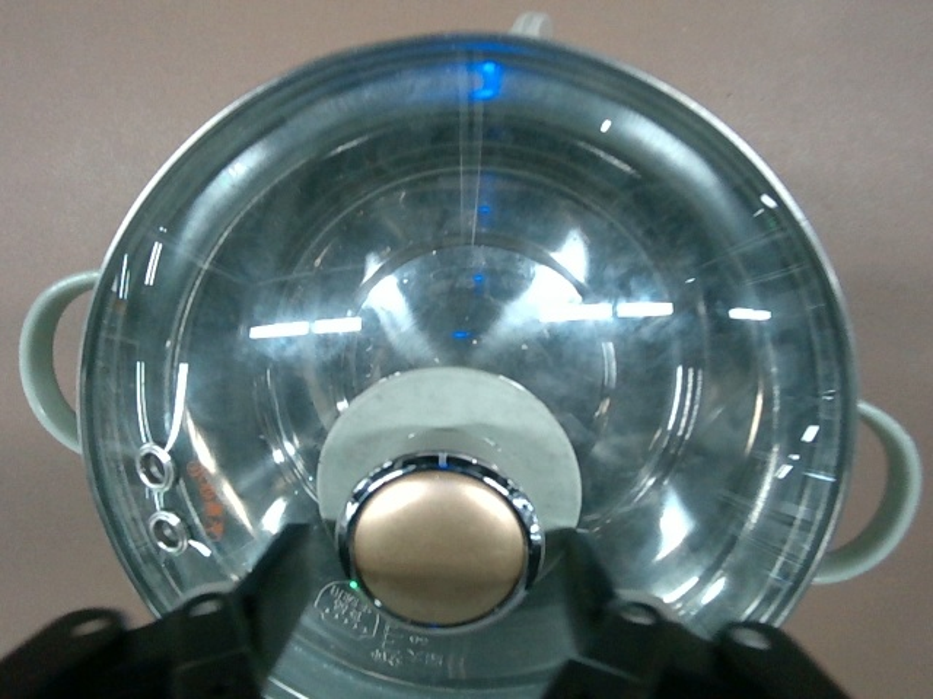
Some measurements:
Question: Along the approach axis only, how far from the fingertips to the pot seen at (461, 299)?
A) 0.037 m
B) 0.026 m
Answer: B) 0.026 m

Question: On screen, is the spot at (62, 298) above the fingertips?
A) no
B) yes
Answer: B) yes

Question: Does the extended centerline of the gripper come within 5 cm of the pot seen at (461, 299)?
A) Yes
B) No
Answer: B) No

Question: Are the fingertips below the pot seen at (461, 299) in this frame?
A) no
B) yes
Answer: B) yes

